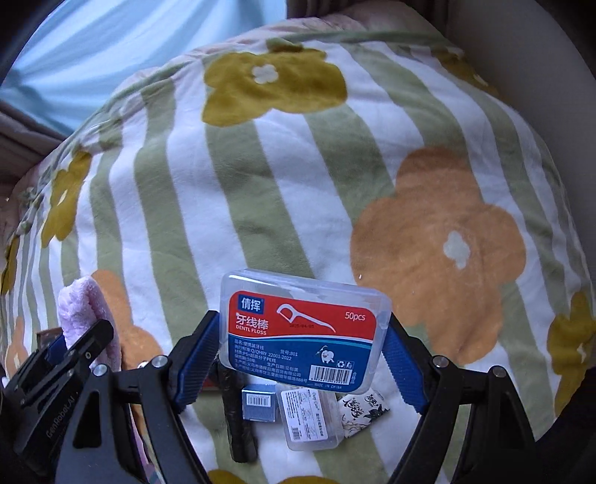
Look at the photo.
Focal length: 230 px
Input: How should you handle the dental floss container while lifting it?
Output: Grip its sides gently, without crushing it.
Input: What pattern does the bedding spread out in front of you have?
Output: It has green and white stripes with large flowers in orange and mustard yellow.
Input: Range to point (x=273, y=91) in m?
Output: It's 0.294 meters away.
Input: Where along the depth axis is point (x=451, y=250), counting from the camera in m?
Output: It's 0.236 meters away.
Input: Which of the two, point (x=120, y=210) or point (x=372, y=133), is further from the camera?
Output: Point (x=120, y=210) is more distant.
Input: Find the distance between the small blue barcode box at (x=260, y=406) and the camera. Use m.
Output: Approximately 0.202 meters.
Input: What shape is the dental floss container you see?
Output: It is a flat rectangle with rounded corners.
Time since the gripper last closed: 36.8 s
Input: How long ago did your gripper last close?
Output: 36.8 s ago
